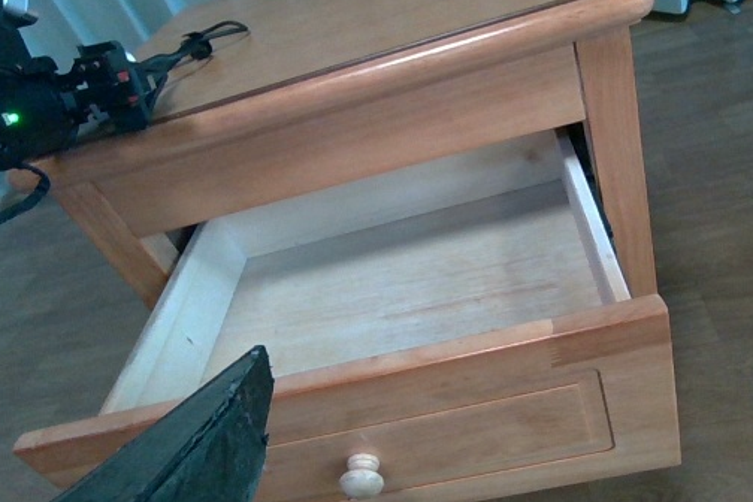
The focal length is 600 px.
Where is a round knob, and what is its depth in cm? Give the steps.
Pixel: (362, 481)
Edge pixels: (341, 476), (381, 476)
Apparent size = 381 - 341 = 40 px
Physical size: about 2.3 cm
Depth = focal length * physical size / apparent size = 600 * 2.3 / 40 = 34.5 cm
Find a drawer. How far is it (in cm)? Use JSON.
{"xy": [448, 323], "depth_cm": 46.5}
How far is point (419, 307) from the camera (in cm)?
48.8
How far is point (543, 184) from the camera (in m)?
0.567
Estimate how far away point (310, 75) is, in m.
0.407
